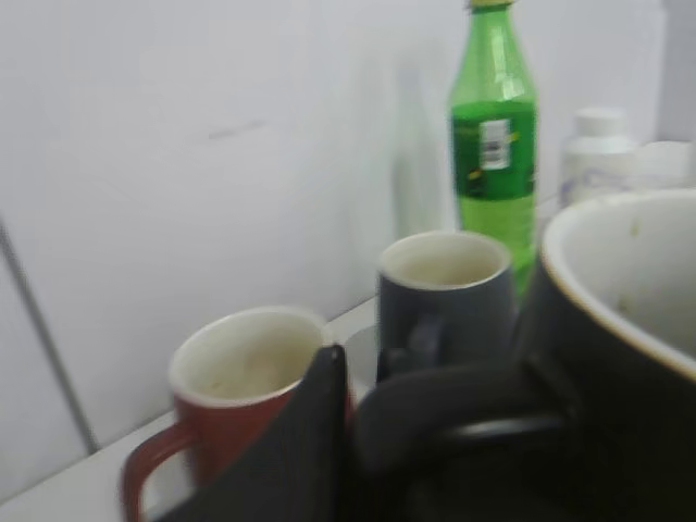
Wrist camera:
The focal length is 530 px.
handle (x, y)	(446, 409)
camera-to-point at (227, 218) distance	0.357 m
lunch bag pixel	no lunch bag in view
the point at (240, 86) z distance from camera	0.340 m
